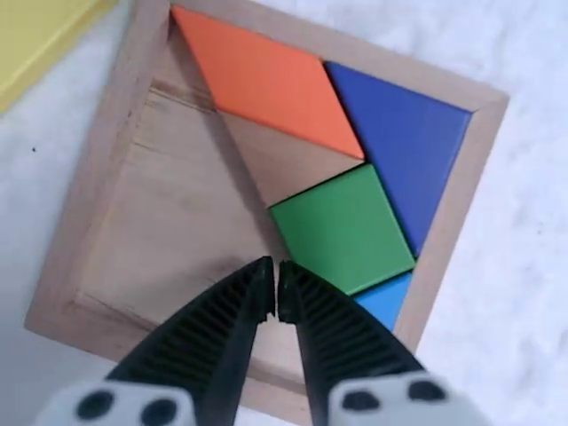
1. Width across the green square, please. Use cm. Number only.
3.4
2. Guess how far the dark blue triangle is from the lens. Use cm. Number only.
12.5
